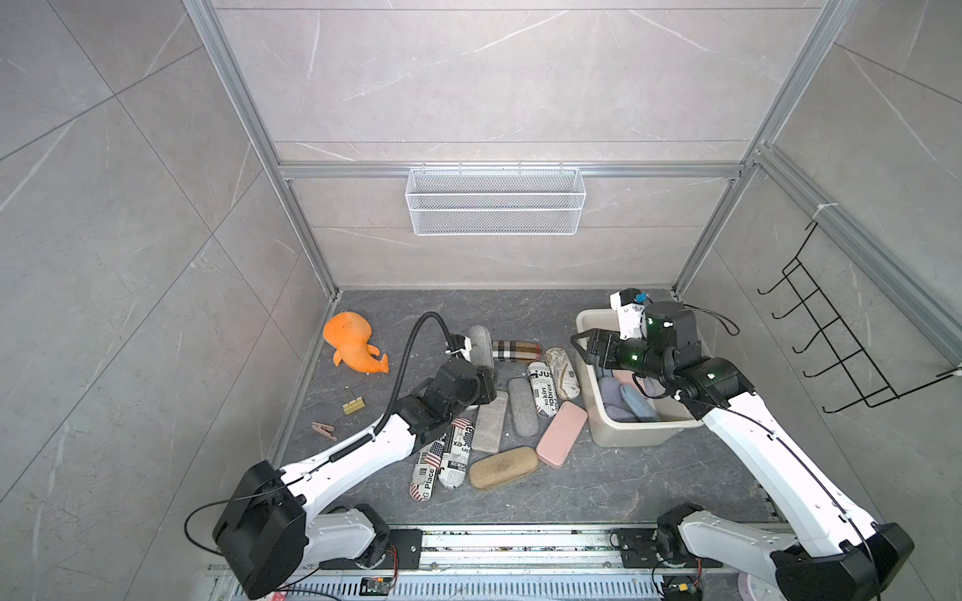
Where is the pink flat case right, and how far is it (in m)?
(564, 426), 0.902 m
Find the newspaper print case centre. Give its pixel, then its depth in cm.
(547, 401), 93.3 cm
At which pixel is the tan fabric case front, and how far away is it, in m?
(483, 471), 0.825 m
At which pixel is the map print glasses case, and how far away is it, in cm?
(566, 381), 97.0 cm
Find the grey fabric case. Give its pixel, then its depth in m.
(525, 416), 0.904 m
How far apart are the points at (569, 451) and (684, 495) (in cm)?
26.8
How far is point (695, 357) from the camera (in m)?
0.547
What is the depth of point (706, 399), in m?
0.485
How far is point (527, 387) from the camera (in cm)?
96.2
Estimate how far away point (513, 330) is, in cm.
112.3
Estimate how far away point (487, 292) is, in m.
1.231
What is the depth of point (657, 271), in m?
1.236
